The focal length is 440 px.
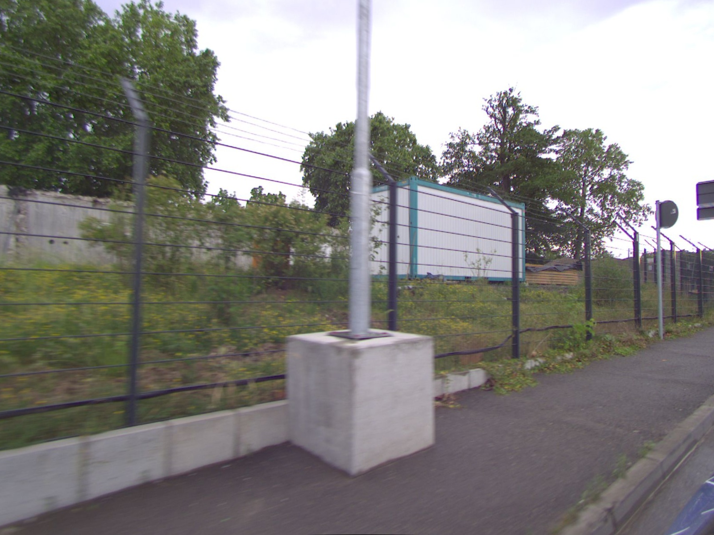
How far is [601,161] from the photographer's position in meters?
56.1

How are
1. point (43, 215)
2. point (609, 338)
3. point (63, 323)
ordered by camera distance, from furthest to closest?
point (43, 215), point (609, 338), point (63, 323)

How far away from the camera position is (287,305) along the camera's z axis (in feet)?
23.7

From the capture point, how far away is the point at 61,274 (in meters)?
6.46

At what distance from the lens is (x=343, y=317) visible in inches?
303

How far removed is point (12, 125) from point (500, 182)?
59.4m

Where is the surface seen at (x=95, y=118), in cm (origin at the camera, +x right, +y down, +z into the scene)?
(-171, -94, 291)

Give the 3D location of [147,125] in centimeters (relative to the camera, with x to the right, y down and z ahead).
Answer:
(-146, -96, 311)

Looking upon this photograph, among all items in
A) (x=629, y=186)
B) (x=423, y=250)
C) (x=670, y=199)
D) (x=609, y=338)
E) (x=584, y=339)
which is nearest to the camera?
(x=584, y=339)

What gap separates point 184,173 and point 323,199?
2335 centimetres

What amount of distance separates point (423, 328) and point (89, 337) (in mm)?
4363

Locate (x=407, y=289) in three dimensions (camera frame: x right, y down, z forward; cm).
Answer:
(116, 48, 1013)

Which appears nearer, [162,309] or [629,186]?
[162,309]

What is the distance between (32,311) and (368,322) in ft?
15.5

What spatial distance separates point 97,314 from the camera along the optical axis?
15.7 feet

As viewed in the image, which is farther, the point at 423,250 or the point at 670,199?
the point at 423,250

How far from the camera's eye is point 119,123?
308cm

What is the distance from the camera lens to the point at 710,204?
16.7m

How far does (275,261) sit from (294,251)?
13.1m

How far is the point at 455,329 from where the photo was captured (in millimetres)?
6780

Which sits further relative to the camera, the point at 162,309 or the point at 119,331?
the point at 162,309

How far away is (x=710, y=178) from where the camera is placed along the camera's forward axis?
54.9 feet

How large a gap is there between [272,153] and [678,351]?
25.6 feet
